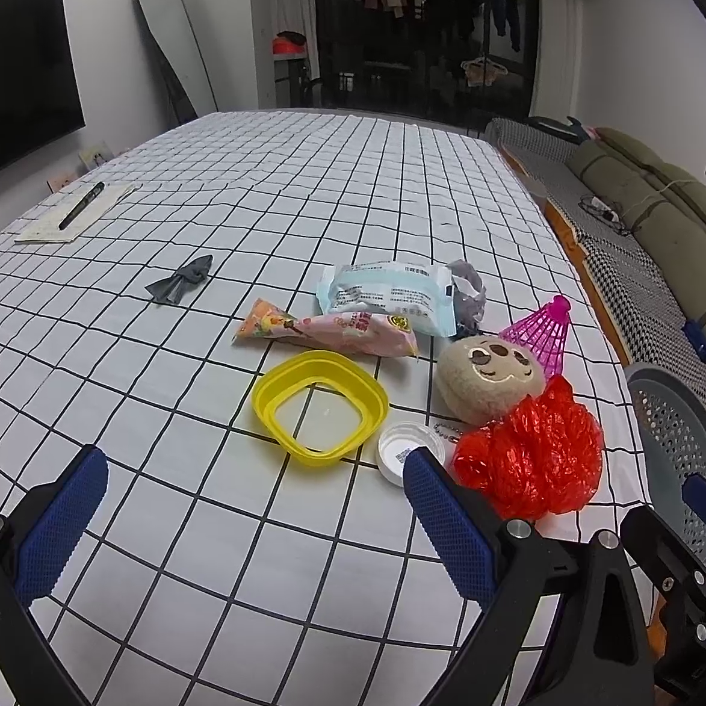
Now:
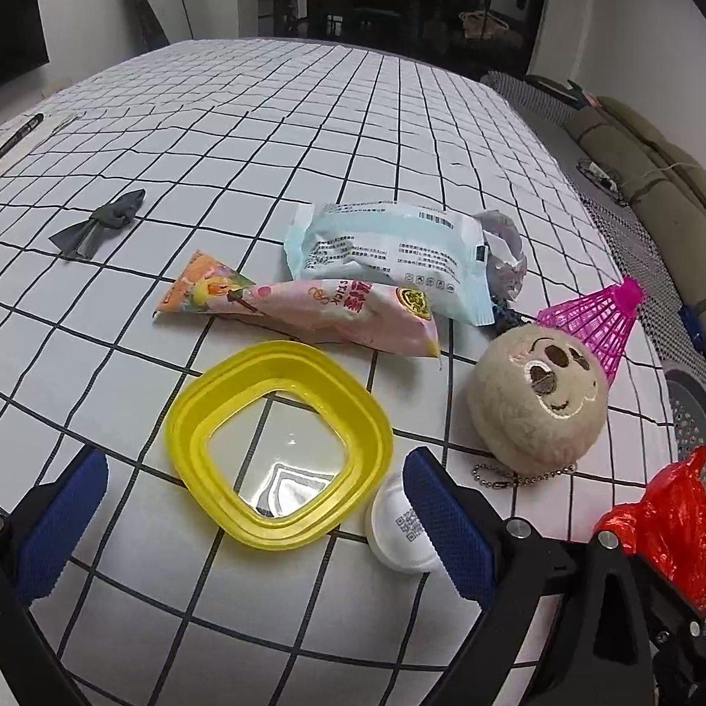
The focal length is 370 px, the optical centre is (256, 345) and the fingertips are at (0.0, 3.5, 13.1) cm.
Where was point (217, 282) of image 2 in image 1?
[275, 317]
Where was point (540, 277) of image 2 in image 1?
[506, 305]
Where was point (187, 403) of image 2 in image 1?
[262, 387]
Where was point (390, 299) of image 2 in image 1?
[384, 322]
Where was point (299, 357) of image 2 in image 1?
[329, 361]
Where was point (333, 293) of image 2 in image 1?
[349, 320]
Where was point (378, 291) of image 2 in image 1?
[376, 317]
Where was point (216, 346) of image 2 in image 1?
[275, 358]
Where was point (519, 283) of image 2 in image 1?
[481, 310]
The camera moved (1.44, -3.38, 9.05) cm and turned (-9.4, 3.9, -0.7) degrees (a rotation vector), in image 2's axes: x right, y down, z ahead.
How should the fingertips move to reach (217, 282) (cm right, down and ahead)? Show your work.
Same point in image 1: (275, 317)
Lens distortion: small
Corrected for the turn = (275, 317) rotated by (9.4, -3.9, 0.7) degrees = (251, 255)
Disparity in x = 251 - 217 = 34 px
Pixels from centre = 251 - 256 = -5 px
Depth = (focal length · move right - pixels from centre · move ahead) / disparity = (370 · 1.44 - (-5) · 9.05) / 34 = (532.8 - (-45.25)) / 34 = 578.05 / 34 = 17.0 cm
Right of the camera = (x - centre x) · depth / focal length = (217 - 256) · 17.0 / 370 = -1.8 cm
Down from the camera = (y - centre y) · depth / focal length = (282 - 345) · 17.0 / 370 = -2.9 cm
Offset = (right, down, depth) - fingertips = (-1.8, -2.9, 17.0) - (0.0, 3.5, 13.1) = (-1.8, -6.4, 3.9) cm
Between the fingers? no
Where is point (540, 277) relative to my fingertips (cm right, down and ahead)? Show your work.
Same point in image 1: (506, 305)
Lens distortion: too large to triangulate
Depth by eye ≈ 20.0 cm
Right of the camera ≈ 19.9 cm
Down from the camera ≈ -4.8 cm
Offset = (right, down, depth) - fingertips = (19.9, -4.8, 20.0) - (0.0, 3.5, 13.1) = (19.9, -8.3, 6.9) cm
Between the fingers? no
